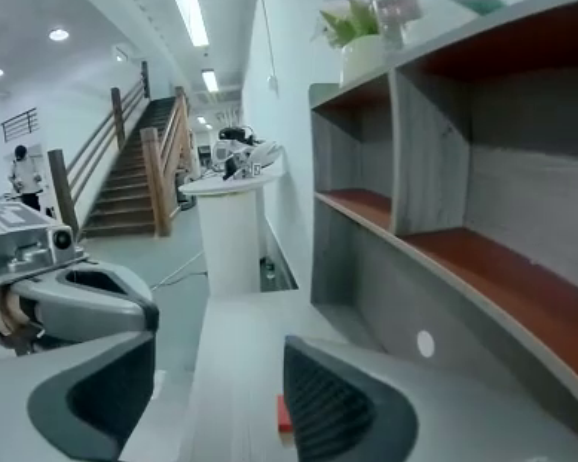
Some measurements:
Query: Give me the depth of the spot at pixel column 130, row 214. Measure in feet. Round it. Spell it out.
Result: seven feet
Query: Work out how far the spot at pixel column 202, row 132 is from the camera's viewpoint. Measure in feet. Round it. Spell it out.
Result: eleven feet
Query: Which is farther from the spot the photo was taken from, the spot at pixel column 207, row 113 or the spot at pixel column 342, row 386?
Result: the spot at pixel column 207, row 113
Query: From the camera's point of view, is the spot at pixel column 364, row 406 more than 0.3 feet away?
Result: nope
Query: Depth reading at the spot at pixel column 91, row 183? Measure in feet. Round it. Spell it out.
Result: eight feet
